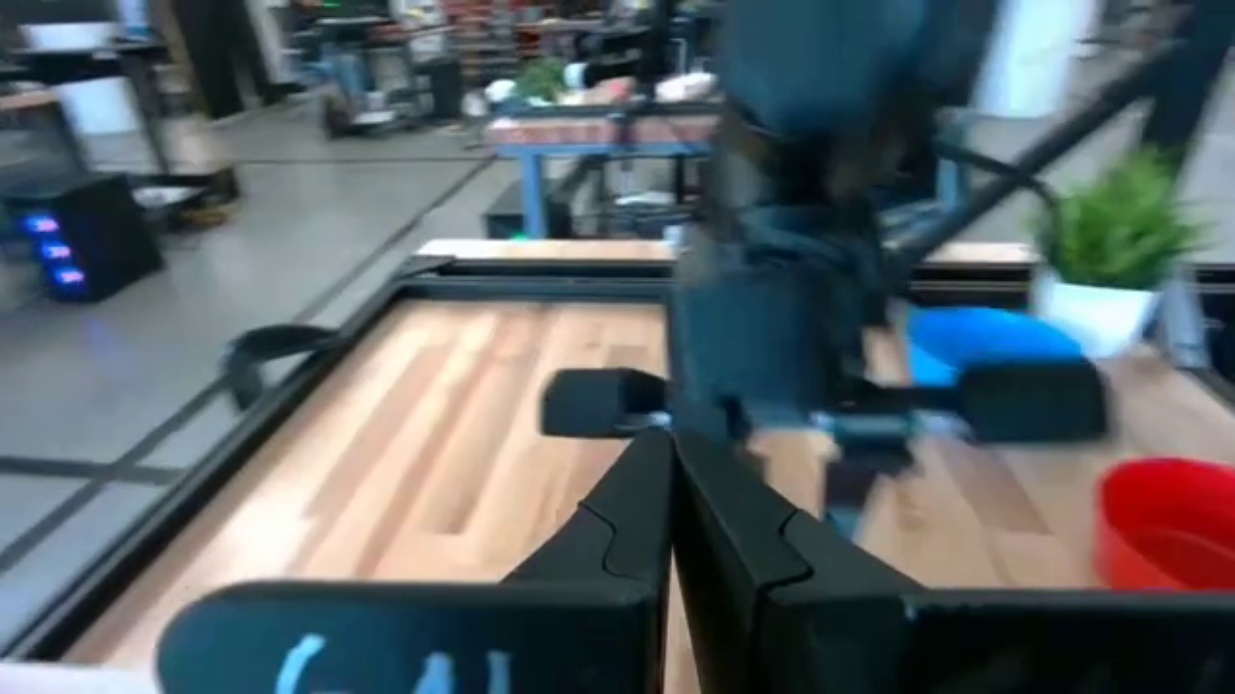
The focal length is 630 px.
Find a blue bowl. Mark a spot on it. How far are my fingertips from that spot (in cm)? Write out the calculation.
Where the fingertips would meet: pixel (680, 463), depth ≈ 11.0 cm
Blue bowl: pixel (967, 336), depth ≈ 52.5 cm
Ahead = object depth − fingertip depth = 52.5 − 11.0 = 41.5 cm
Right of the fingertips ≈ 28.2 cm
Down from the fingertips ≈ -3.4 cm
Distance = √(ahead² + right² + down²) = √(41.5² + 28.2² + (-3.4)²) = 50.3 cm
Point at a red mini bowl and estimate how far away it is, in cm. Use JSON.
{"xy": [1164, 548], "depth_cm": 35.8}
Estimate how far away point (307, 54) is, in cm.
485.3
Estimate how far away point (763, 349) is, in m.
0.182
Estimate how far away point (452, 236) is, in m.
3.235
